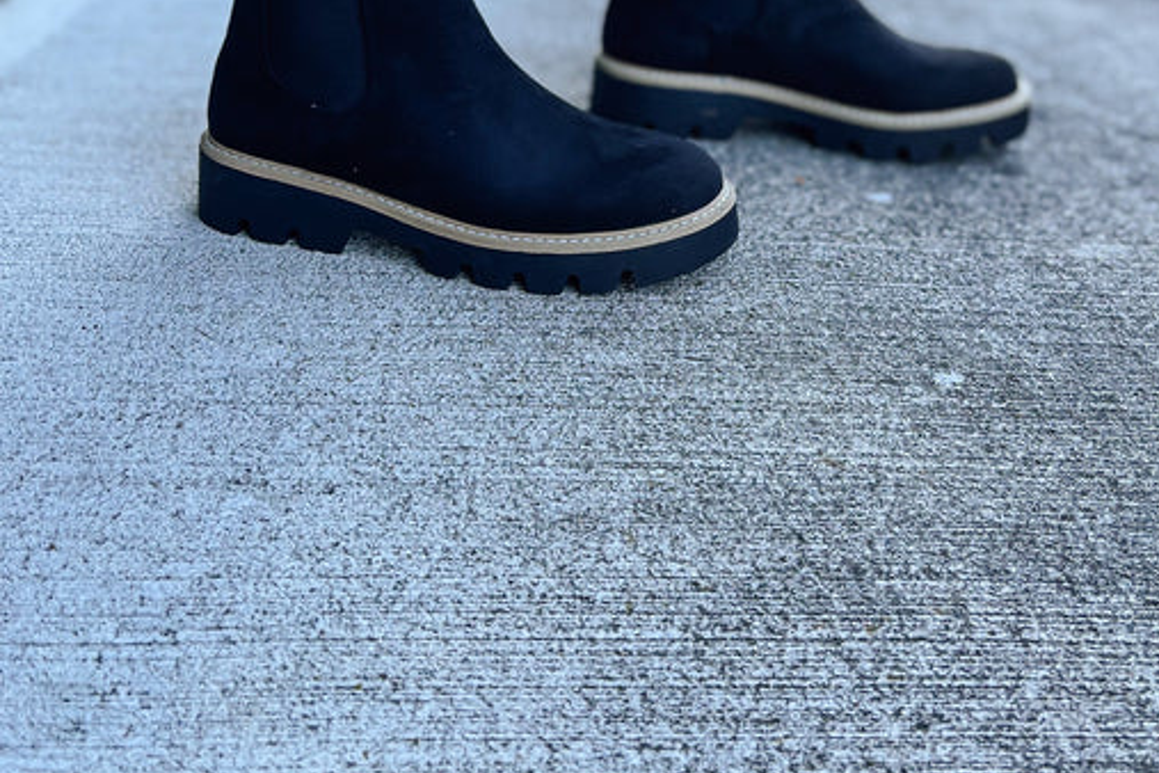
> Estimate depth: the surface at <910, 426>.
~91.9 centimetres
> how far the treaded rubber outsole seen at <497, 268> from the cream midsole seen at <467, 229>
~2.4 centimetres
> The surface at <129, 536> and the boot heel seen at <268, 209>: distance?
~25.2 centimetres
